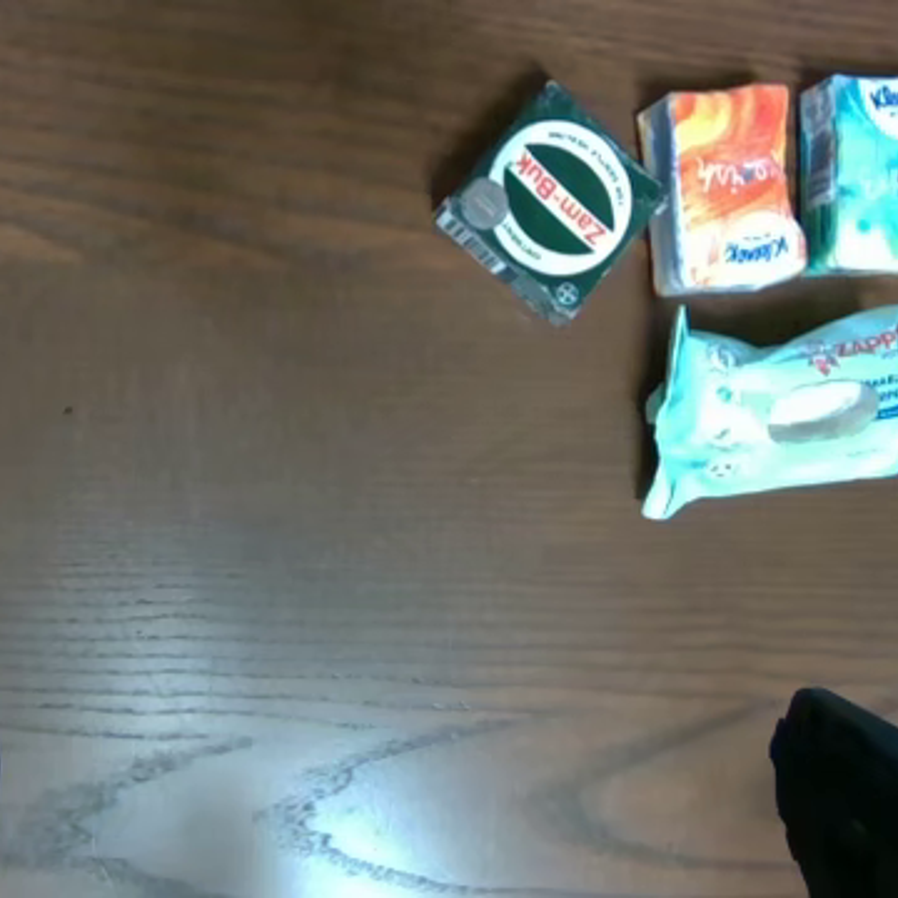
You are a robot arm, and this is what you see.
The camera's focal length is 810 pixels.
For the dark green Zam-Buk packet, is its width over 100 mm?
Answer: No.
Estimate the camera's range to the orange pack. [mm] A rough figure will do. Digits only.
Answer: 300
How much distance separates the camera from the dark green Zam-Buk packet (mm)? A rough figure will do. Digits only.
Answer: 297
